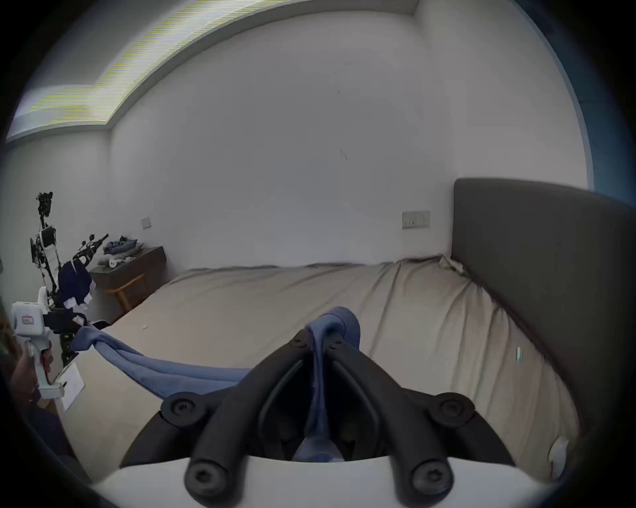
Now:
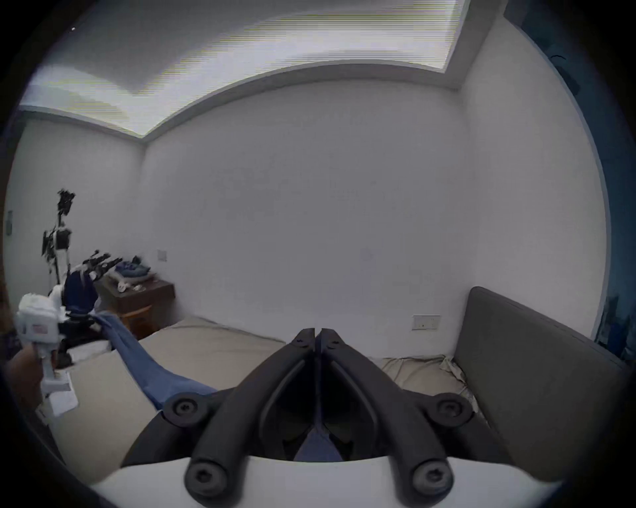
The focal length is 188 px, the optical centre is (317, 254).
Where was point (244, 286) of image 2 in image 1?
[228, 220]
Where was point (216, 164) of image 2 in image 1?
[182, 117]
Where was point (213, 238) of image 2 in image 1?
[191, 184]
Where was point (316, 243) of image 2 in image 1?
[290, 156]
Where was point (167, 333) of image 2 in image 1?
[163, 290]
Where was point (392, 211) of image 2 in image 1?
[359, 114]
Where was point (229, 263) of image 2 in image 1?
[210, 202]
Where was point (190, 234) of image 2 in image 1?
[168, 190]
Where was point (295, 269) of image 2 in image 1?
[274, 186]
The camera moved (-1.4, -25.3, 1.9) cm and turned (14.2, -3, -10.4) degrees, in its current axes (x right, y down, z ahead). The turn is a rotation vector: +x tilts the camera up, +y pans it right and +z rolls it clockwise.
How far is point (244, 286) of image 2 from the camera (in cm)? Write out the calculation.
Match in image 1: (228, 220)
Lens distortion: too large to triangulate
Depth: about 121.3 cm
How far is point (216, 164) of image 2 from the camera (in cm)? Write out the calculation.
Match in image 1: (182, 117)
Lens distortion: too large to triangulate
Depth: about 119.7 cm
